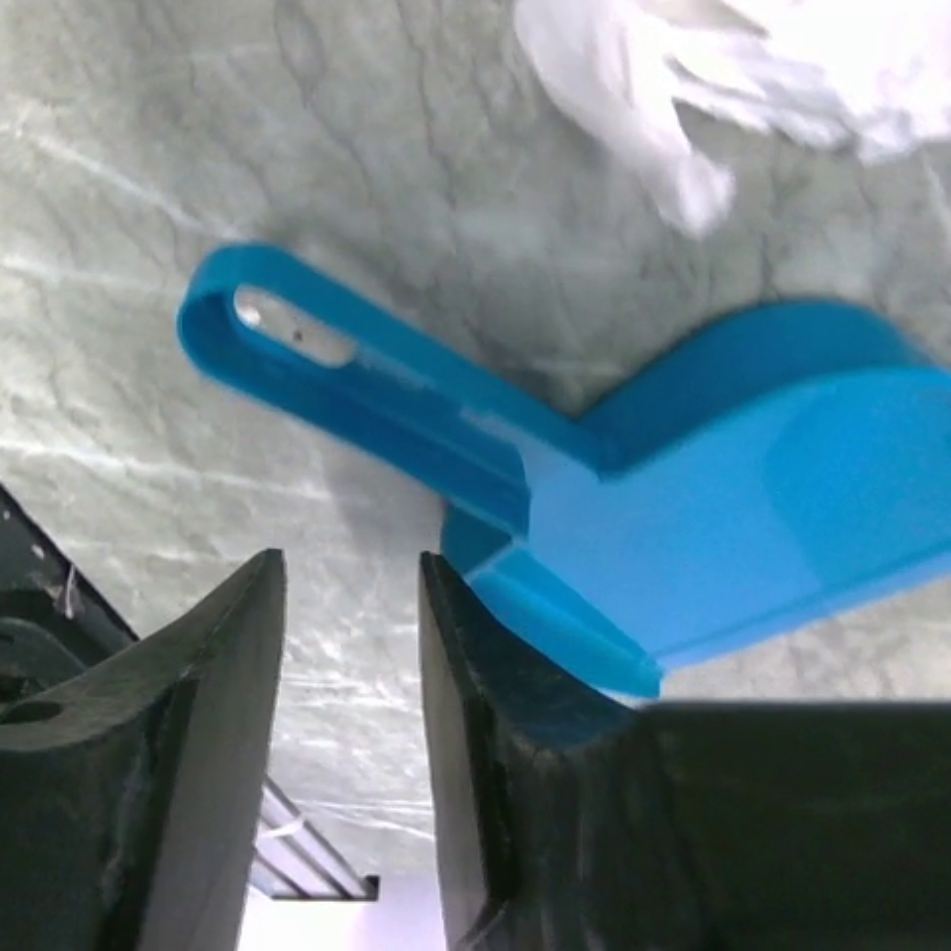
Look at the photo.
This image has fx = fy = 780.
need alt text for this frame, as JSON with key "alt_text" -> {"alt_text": "Wrist camera view of dark gripper fingers near a blue dustpan on a grey marbled surface, with crumpled white material at the top right."}
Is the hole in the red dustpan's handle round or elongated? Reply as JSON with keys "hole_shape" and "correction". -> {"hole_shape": "elongated", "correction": "the dustpan is blue, not red"}
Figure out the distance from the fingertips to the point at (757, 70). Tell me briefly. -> 10.1 centimeters.
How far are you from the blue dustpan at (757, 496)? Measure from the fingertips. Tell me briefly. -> 8.8 centimeters away.
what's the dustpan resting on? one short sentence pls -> The dustpan is on a grey, marble-patterned surface.
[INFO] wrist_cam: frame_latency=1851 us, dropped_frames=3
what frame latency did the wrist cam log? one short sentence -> The logged frame latency was 1851 us.
